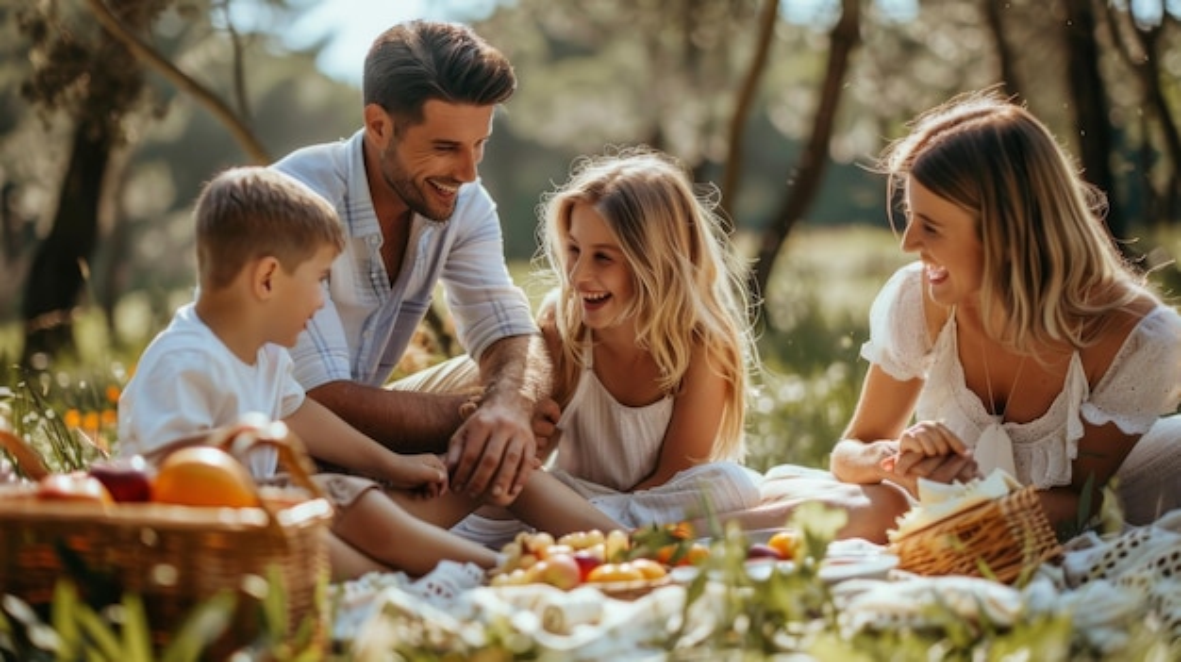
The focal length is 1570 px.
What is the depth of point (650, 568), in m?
3.609
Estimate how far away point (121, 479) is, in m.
3.051
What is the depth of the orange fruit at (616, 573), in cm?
363.1
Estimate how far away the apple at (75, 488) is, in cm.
298.2
